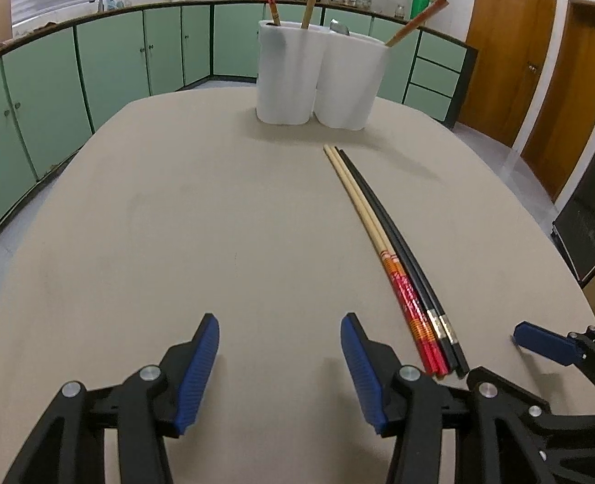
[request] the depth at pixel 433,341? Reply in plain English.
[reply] I'd say 14.0 centimeters.
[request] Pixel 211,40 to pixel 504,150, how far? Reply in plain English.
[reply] approx 286.2 centimeters
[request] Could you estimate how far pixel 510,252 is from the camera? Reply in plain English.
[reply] 20.9 centimeters or so.
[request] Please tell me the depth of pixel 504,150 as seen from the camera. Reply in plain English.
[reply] The depth is 206.8 centimeters.
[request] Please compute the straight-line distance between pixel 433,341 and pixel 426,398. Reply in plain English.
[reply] That's roughly 8.7 centimeters.
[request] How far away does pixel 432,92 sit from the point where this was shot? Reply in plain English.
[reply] 178.1 centimeters from the camera.
